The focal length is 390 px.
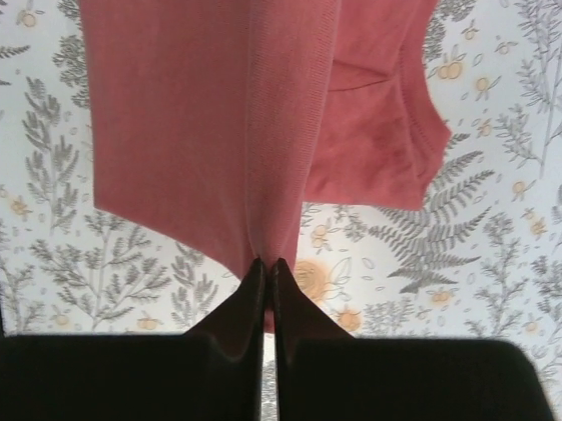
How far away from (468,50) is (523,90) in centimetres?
5.3

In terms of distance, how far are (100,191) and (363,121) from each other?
0.192m

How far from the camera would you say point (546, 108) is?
29.4 centimetres

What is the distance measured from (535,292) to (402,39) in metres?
0.246

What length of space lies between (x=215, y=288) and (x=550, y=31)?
307 mm

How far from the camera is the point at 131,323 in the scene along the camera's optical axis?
0.316 meters

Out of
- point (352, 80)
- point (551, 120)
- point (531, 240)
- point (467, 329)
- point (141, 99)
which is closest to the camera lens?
point (141, 99)

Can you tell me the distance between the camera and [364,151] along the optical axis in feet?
0.932

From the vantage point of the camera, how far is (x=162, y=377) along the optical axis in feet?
0.103

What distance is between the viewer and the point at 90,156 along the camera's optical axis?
0.901 ft

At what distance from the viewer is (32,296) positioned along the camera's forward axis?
0.301 m

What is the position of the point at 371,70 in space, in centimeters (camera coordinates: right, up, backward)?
(6.0, 9.4, -26.4)

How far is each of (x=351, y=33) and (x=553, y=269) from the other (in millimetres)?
263

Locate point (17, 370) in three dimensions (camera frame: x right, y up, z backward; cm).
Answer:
(-2.2, -1.3, -3.2)

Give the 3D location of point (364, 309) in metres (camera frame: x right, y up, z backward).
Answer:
(0.070, -0.083, -0.331)

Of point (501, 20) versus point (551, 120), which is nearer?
point (501, 20)

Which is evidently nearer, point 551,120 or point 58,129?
point 58,129

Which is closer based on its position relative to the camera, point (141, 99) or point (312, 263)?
point (141, 99)

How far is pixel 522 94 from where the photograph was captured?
0.289 metres

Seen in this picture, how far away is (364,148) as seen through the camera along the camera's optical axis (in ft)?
0.930

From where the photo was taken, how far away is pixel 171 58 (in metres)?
0.219

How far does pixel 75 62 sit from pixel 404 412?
0.291 metres

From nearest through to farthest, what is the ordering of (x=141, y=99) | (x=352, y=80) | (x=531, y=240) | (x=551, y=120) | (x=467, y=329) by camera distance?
1. (x=141, y=99)
2. (x=352, y=80)
3. (x=551, y=120)
4. (x=531, y=240)
5. (x=467, y=329)
